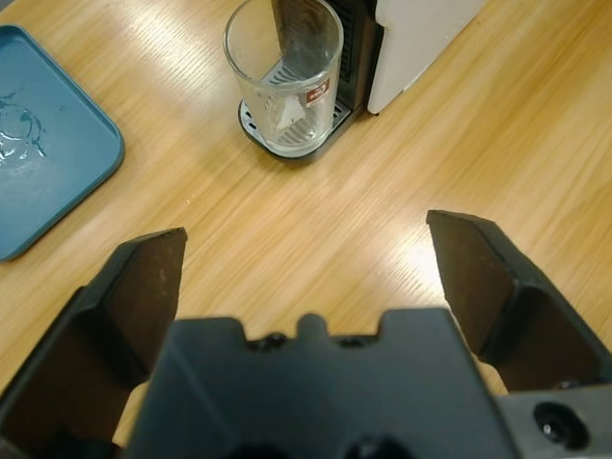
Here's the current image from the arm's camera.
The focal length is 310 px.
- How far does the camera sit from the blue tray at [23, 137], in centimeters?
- 30.8 cm.
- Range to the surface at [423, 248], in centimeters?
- 26.6 cm.
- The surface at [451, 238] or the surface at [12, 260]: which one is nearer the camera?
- The surface at [451, 238].
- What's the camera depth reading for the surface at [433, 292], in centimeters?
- 25.5 cm.
